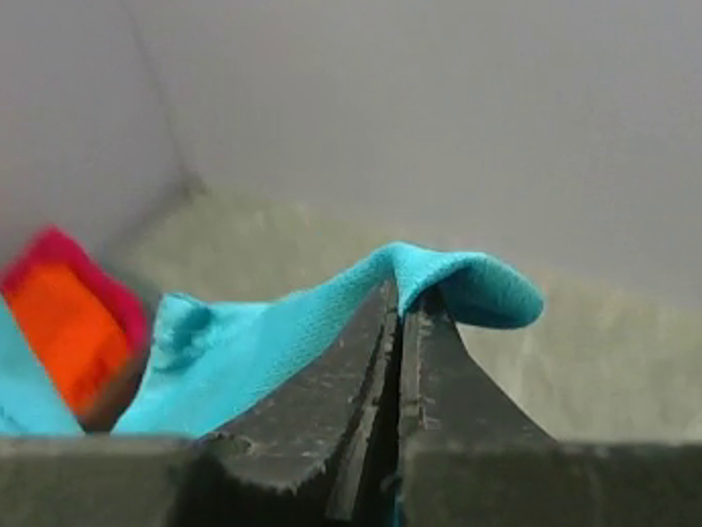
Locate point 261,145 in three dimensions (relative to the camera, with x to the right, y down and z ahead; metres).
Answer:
(-0.117, -0.157, 1.072)

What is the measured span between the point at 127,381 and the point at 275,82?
384 mm

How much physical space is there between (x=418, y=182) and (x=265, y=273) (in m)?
0.220

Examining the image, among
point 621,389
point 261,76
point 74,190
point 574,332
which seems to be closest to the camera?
point 621,389

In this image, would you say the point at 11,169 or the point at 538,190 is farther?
the point at 11,169

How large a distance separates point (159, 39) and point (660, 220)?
666mm

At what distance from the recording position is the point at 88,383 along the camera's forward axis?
2.709 ft

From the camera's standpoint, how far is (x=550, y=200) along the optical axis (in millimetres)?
847

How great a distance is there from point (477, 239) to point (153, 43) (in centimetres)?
49.7

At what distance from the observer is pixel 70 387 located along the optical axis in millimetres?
818

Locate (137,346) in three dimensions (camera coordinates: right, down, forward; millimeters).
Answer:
(-217, 84, 858)

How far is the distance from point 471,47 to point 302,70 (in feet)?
0.778

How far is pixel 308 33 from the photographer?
886 mm

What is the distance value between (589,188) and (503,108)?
0.121 m

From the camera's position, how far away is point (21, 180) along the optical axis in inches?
39.41

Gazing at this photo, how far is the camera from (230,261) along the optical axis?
103.3 centimetres

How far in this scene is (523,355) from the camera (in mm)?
826

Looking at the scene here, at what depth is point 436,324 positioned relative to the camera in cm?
11.9

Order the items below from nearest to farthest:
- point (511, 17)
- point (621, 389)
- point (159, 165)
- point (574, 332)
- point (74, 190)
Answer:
1. point (511, 17)
2. point (621, 389)
3. point (574, 332)
4. point (74, 190)
5. point (159, 165)

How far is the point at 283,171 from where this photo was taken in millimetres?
1080

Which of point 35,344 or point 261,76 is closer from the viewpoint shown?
point 35,344

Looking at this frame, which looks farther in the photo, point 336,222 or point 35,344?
point 336,222

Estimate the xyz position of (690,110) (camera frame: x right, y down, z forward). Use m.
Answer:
(0.303, -0.135, 0.680)
